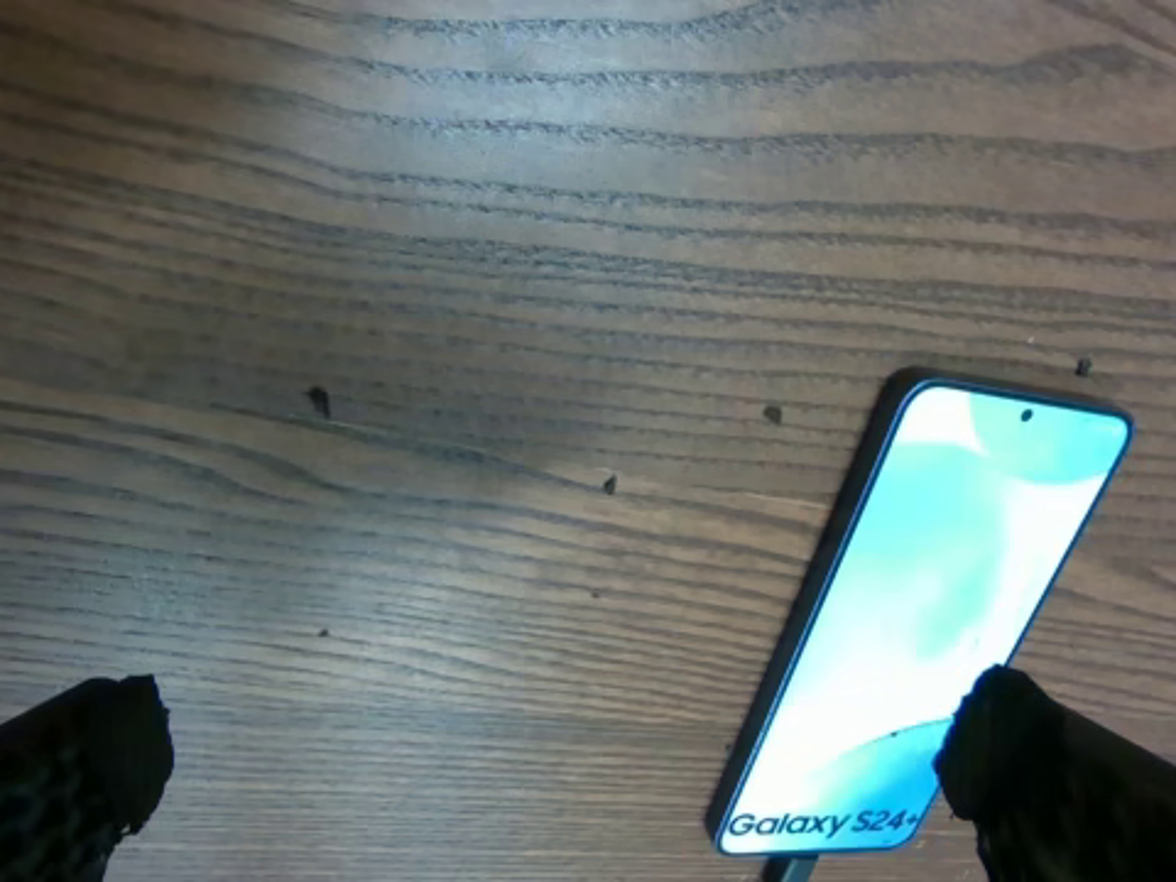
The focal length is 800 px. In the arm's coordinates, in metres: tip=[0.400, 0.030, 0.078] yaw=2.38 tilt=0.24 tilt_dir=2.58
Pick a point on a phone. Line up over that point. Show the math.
Phone: pixel (991, 456)
Going straight down, the gripper lands at: (428, 444)
Offset right in the image ≈ 0.141 m
Offset up in the image ≈ -0.012 m
Image right, in the arm's axes = (cos(yaw), sin(yaw)) = (cos(2.38), sin(2.38)) = (-0.724, 0.690)
Image up, in the arm's axes = (-sin(yaw), cos(yaw)) = (-0.690, -0.724)
Move = offset right * image right + offset up * image up = 0.141 * (-0.724, 0.690) + (-0.012) * (-0.690, -0.724) = (-0.094, 0.106) m
Goal = tip + move = (0.400, 0.030) + (-0.094, 0.106) = (0.306, 0.136) m
Length of the move = sqrt((-0.094)^2 + 0.106^2) = 0.142 m
Lined up to begin with (within 0.02 m)? 0.142 >= 0.02, so no
